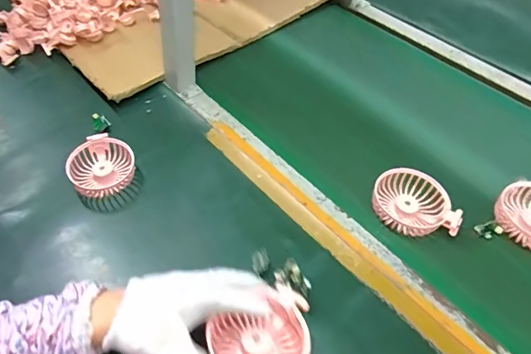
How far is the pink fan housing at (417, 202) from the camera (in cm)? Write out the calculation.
Edges: (373, 209), (461, 209)
Real span ≈ 11.5 cm
Apparent span = 461 - 373 = 88 px
Focal length ≈ 420 px
Depth = focal length × real span / apparent span = 420 × 11.5 / 88 = 54.9 cm
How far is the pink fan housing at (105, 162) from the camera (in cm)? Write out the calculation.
Edges: (65, 166), (136, 166)
Real span ≈ 10.0 cm
Apparent span = 136 - 65 = 71 px
Depth = focal length × real span / apparent span = 420 × 10.0 / 71 = 59.2 cm
